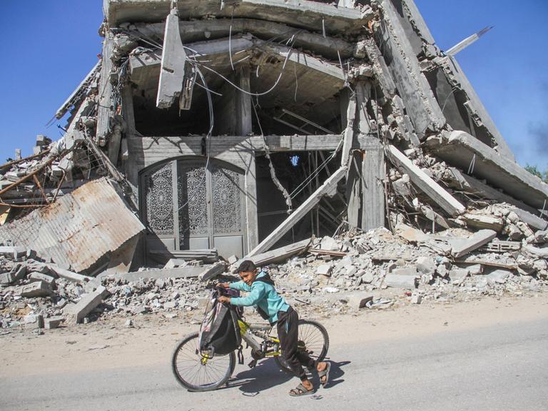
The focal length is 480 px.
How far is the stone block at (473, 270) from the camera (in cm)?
949.6
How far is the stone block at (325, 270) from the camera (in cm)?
973.4
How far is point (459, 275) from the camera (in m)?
9.273
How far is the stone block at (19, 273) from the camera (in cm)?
793.8
